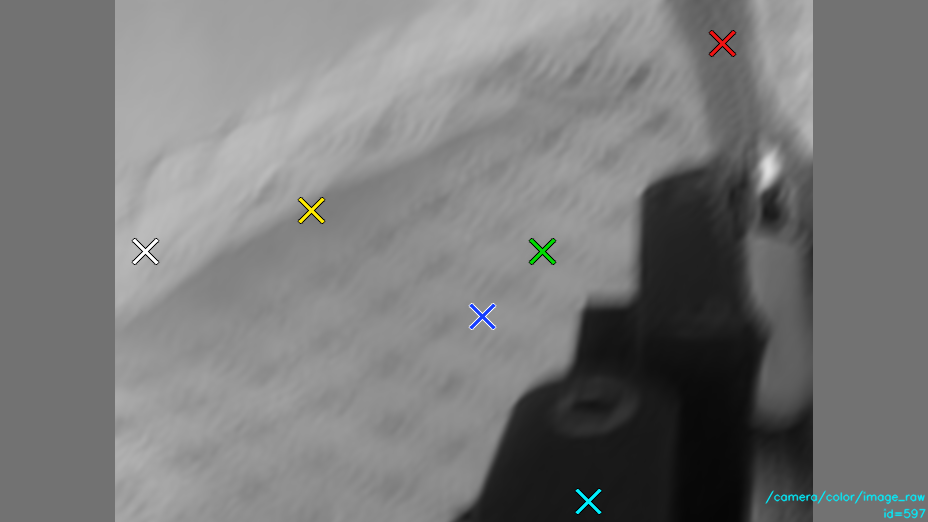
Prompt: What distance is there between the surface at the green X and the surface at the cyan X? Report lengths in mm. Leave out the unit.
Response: 59

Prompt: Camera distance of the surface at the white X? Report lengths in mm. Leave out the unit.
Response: 147

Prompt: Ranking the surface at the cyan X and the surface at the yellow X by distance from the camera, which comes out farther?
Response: surface at the yellow X

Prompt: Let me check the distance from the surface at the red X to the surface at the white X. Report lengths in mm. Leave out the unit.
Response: 82

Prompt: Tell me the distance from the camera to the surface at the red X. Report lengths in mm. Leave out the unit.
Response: 111

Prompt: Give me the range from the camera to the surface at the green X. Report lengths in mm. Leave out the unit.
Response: 118

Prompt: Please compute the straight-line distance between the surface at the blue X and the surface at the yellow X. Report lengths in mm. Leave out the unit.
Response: 29

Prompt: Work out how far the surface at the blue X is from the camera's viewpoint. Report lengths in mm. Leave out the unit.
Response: 127

